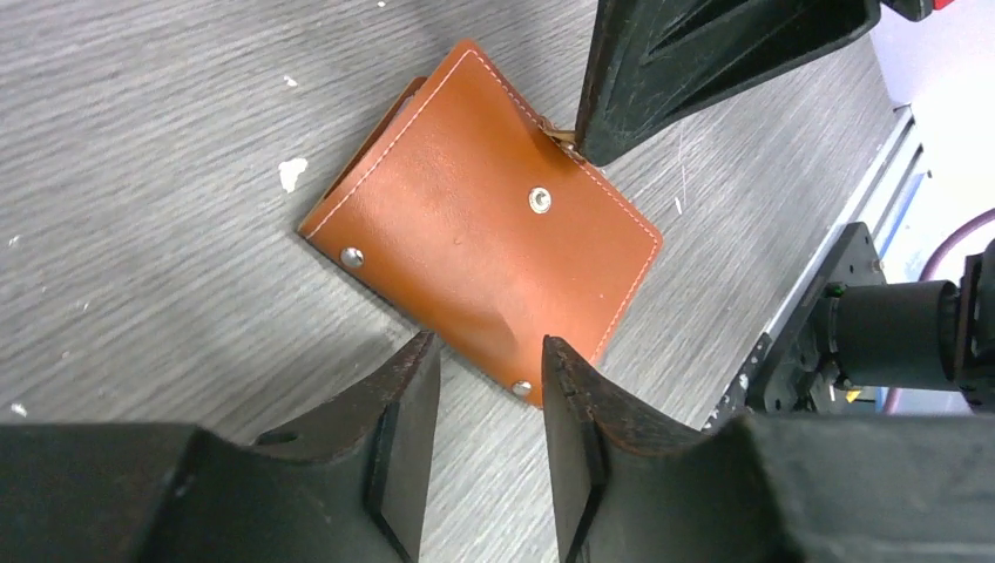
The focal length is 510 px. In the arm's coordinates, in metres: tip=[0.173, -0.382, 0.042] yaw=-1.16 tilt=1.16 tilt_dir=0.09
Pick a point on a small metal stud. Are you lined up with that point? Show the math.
Small metal stud: at (350, 255)
Going straight down, the gripper lands at: (463, 347)
Error right in the image ~ -0.037 m
Error up in the image ~ 0.025 m
Image right, in the arm's axes = (cos(yaw), sin(yaw)) = (cos(-1.16), sin(-1.16)) = (0.399, -0.917)
Image up, in the arm's axes = (-sin(yaw), cos(yaw)) = (0.917, 0.399)
Move = error right * image right + error up * image up = -0.037 * (0.399, -0.917) + 0.025 * (0.917, 0.399) = (0.008, 0.044) m
New position = tip + move = (0.173, -0.382) + (0.008, 0.044) = (0.181, -0.338) m
Distance to move = sqrt(0.008**2 + 0.044**2) = 0.045 m
Lined up (within 0.02 m)? 0.045 >= 0.02, so no
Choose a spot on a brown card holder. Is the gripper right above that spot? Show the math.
Brown card holder: at (478, 225)
Going straight down, the gripper lands at: (463, 347)
Error right in the image ~ -0.003 m
Error up in the image ~ 0.035 m
Image right, in the arm's axes = (cos(yaw), sin(yaw)) = (cos(-1.16), sin(-1.16)) = (0.399, -0.917)
Image up, in the arm's axes = (-sin(yaw), cos(yaw)) = (0.917, 0.399)
Move = error right * image right + error up * image up = -0.003 * (0.399, -0.917) + 0.035 * (0.917, 0.399) = (0.031, 0.017) m
New position = tip + move = (0.173, -0.382) + (0.031, 0.017) = (0.204, -0.365) m
Distance to move = sqrt(0.031**2 + 0.017**2) = 0.035 m
Lined up (within 0.02 m)? 0.035 >= 0.02, so no
